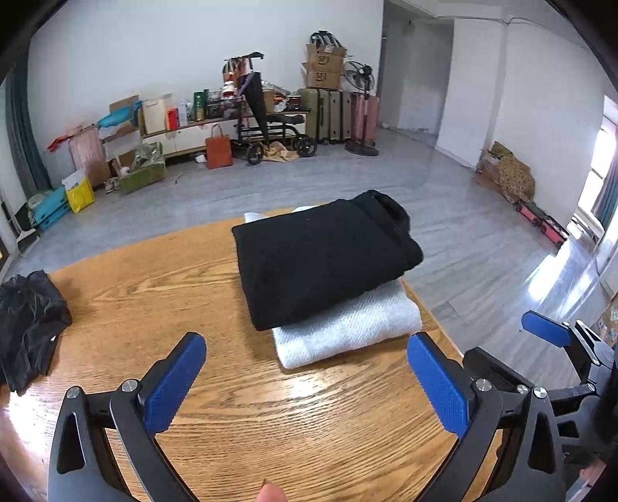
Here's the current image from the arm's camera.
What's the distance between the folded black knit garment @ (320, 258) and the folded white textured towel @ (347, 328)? ~0.10 m
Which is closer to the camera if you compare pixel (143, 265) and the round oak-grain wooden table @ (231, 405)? the round oak-grain wooden table @ (231, 405)
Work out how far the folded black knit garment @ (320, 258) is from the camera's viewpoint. ~0.30 m
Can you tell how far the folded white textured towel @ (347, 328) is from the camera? ~0.29 m
